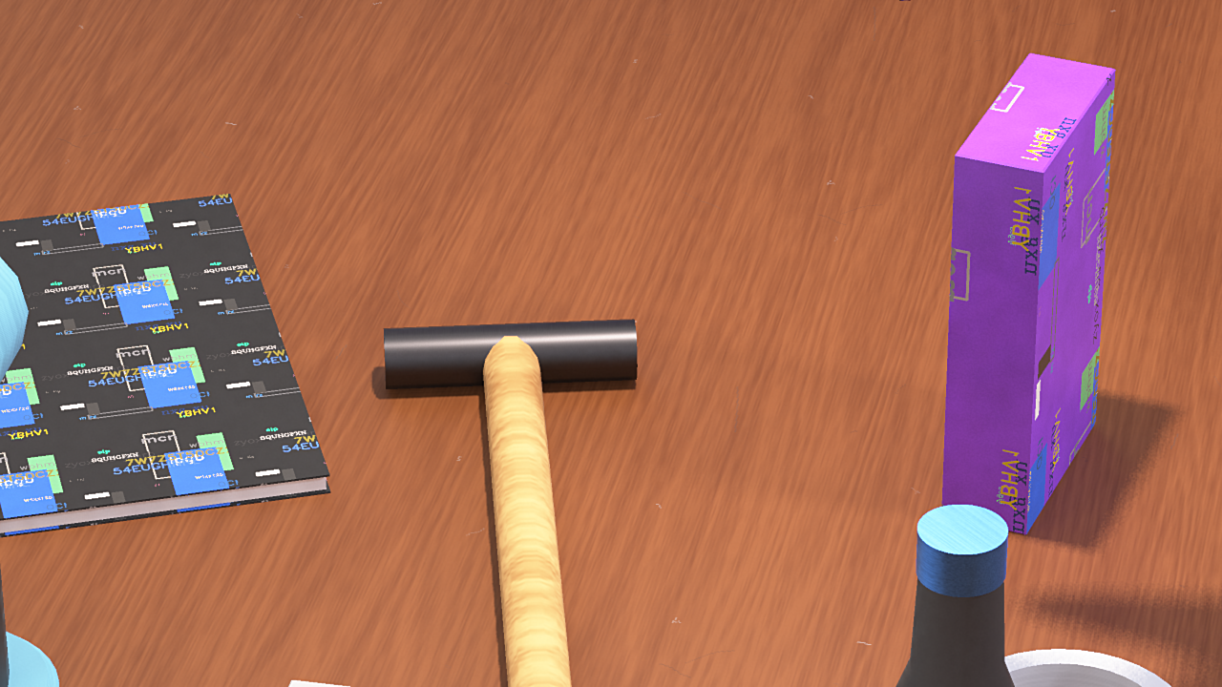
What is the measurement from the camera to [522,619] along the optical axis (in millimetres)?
1902

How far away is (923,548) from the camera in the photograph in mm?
1577

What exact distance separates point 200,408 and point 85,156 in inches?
9.99

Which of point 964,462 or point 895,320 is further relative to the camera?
point 895,320

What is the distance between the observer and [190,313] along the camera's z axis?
213.5cm

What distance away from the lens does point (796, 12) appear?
7.879 feet

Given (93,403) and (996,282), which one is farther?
(93,403)

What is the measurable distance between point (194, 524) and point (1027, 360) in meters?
0.356

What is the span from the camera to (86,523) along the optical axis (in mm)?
2005

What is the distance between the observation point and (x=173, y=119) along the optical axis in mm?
2309

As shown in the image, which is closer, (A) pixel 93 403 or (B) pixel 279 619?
(B) pixel 279 619

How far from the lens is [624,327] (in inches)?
82.27

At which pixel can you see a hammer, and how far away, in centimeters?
(519, 453), 200.4 centimeters

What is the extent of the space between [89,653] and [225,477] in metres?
0.125

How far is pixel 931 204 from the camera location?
223.4cm

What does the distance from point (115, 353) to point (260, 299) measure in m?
0.077

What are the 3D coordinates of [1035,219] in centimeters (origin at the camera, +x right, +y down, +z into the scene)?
(17.0, -5.0, 191.7)

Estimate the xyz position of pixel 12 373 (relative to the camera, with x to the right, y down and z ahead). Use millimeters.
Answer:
(-262, 13, 2092)
